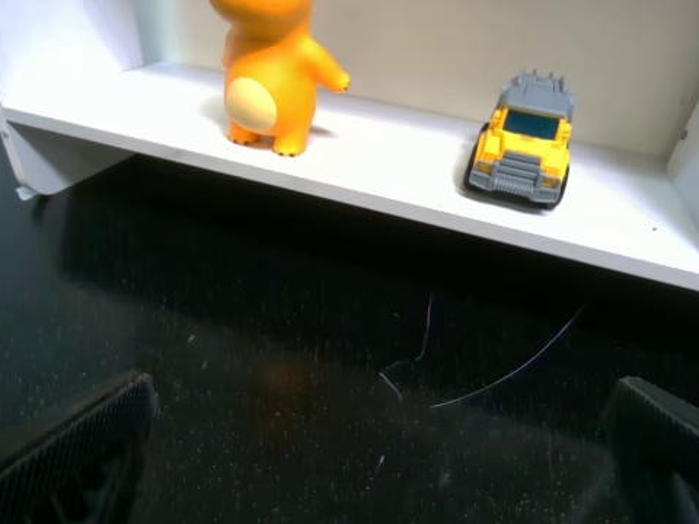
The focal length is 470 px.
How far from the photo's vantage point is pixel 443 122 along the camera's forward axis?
0.436 metres

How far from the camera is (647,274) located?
277 mm

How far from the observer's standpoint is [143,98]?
0.421m

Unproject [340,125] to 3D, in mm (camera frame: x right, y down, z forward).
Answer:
(-8, -117, 406)

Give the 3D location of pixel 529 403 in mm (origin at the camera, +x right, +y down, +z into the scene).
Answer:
(111, 88, 290)

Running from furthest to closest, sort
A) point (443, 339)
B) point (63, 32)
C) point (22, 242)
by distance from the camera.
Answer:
point (63, 32), point (22, 242), point (443, 339)

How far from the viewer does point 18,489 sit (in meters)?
0.064

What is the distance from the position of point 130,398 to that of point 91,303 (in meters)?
0.279

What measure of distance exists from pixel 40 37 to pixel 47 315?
0.242 metres

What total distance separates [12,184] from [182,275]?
24.1 cm

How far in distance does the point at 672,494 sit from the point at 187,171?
0.517 m

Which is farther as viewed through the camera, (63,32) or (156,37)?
(156,37)

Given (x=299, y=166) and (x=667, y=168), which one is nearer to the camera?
(x=299, y=166)

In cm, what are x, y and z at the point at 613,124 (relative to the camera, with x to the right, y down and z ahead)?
(23.4, -12.2, 41.4)

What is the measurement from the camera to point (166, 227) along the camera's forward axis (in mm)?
421

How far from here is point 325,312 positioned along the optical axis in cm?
34.6

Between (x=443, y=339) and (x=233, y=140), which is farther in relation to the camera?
(x=233, y=140)

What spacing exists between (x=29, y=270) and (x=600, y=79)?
48.5 cm

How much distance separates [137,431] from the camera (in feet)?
0.309

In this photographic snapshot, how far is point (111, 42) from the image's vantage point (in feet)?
1.518

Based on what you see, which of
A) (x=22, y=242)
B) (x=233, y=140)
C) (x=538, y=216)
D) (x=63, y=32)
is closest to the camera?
(x=538, y=216)

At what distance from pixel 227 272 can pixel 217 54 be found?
0.269 metres

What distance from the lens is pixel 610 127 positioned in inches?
16.37
